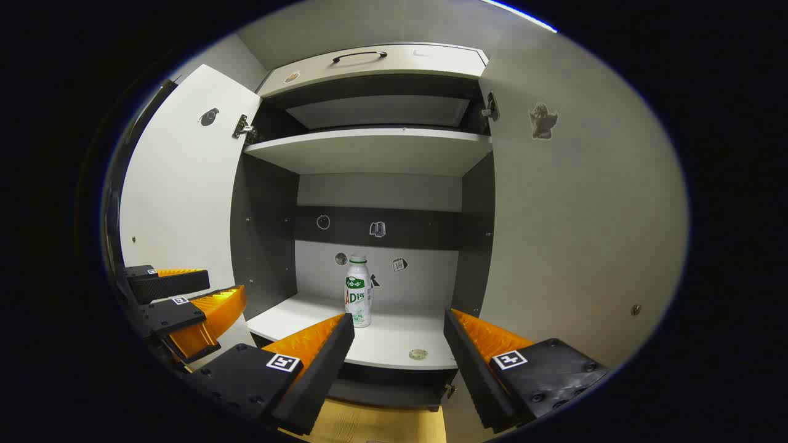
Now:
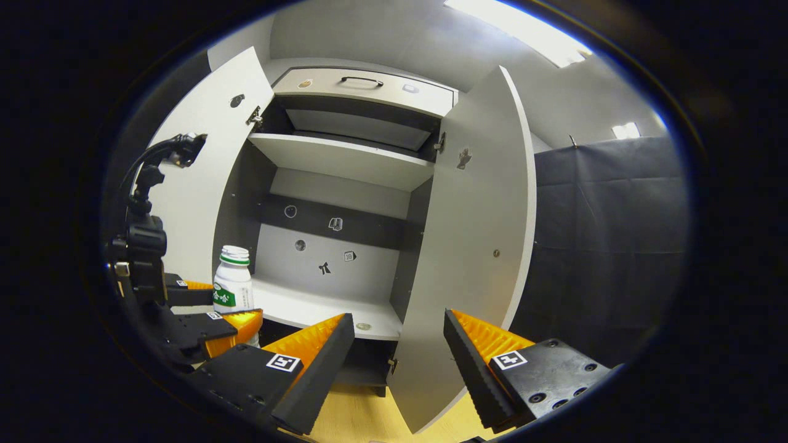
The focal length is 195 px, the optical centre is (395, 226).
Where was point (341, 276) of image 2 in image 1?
[393, 289]
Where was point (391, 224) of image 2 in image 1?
[445, 222]
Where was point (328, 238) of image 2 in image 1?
[371, 247]
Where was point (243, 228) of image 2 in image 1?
[273, 248]
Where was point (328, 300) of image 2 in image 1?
[378, 319]
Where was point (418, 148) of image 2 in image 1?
[460, 122]
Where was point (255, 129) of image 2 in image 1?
[250, 140]
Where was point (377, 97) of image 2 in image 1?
[383, 68]
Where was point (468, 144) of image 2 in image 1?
[539, 101]
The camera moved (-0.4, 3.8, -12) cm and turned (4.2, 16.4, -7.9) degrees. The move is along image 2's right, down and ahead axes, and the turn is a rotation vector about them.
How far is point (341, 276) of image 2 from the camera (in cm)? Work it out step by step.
Same point in image 1: (393, 289)
Lens distortion: too large to triangulate
Estimated depth ~ 60.0 cm
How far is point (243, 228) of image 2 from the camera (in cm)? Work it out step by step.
Same point in image 1: (273, 248)
Lens distortion: too large to triangulate
Estimated depth ~ 43.4 cm
